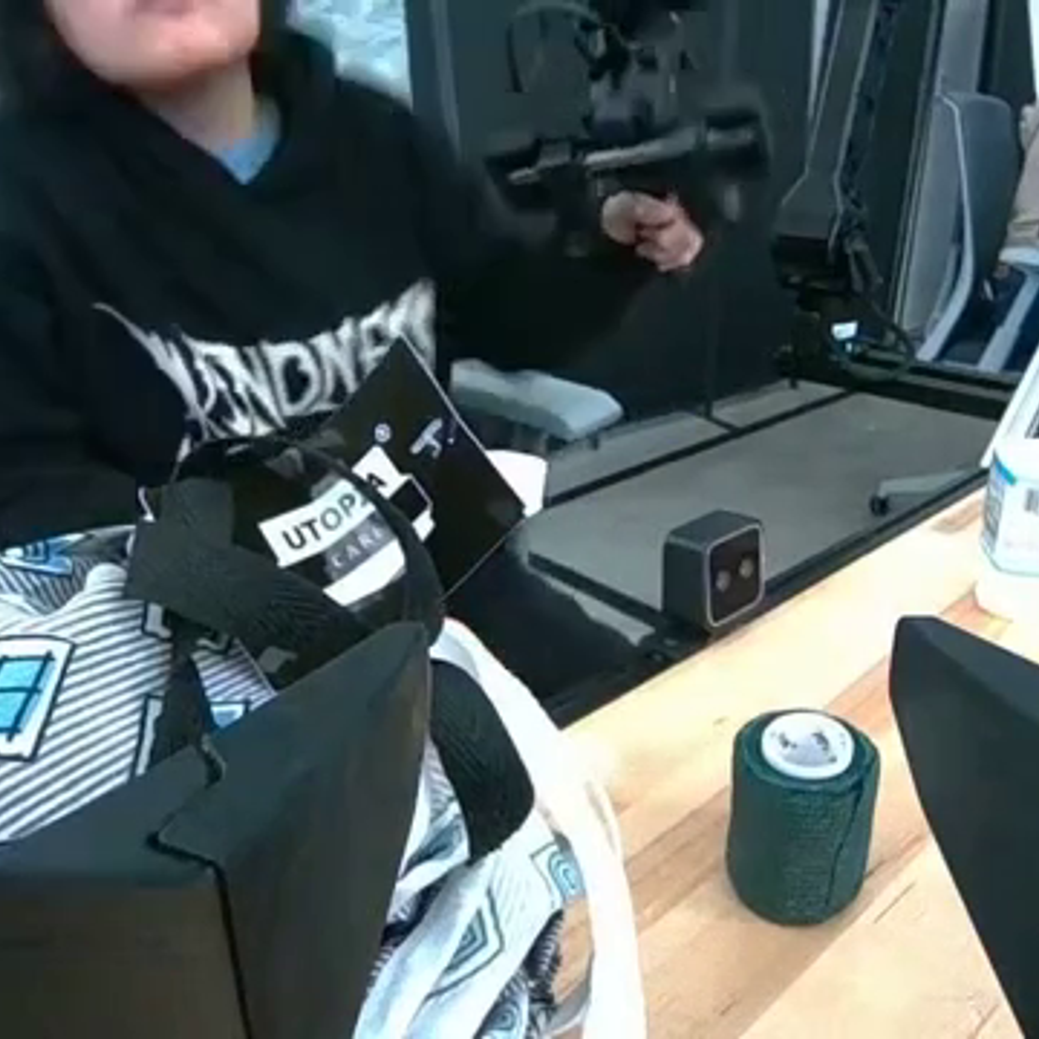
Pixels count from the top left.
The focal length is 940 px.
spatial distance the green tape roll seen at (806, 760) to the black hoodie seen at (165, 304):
453 mm
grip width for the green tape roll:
42 mm
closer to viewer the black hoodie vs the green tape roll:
the green tape roll
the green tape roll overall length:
67 mm
